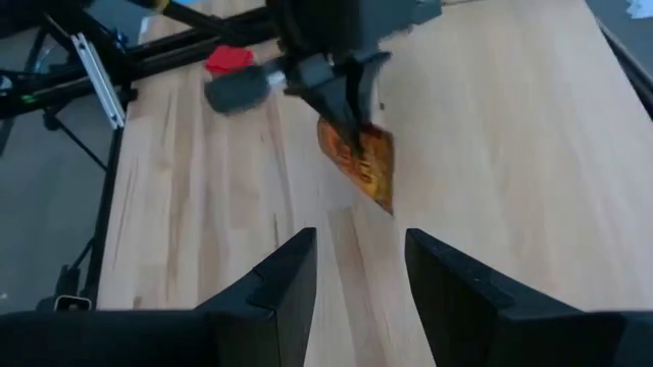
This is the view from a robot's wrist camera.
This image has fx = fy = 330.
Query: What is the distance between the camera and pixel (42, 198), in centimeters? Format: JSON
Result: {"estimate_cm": 52.6}
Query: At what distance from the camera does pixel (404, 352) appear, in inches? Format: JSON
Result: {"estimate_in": 13.2}
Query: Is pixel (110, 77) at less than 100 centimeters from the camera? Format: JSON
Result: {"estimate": true}
